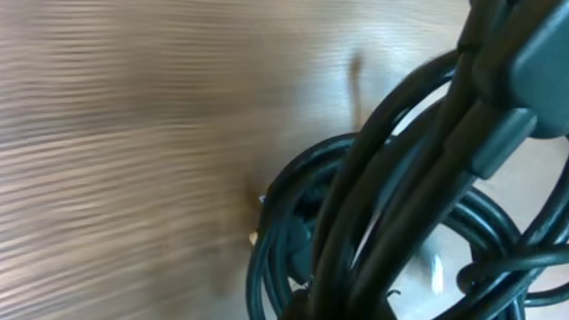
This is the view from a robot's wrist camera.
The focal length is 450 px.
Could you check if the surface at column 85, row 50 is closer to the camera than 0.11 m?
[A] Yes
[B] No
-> [B] No
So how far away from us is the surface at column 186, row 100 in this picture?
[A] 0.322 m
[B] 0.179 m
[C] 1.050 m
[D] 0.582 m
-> [B] 0.179 m
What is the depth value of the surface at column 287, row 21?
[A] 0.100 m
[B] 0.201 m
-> [B] 0.201 m
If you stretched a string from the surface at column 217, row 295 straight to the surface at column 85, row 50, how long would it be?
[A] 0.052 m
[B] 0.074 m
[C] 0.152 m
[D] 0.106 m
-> [D] 0.106 m
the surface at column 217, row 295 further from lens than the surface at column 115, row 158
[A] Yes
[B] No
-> [A] Yes
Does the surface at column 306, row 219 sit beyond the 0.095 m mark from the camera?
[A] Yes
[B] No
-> [A] Yes
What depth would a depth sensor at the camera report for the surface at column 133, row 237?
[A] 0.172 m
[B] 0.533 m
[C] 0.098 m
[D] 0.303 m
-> [A] 0.172 m
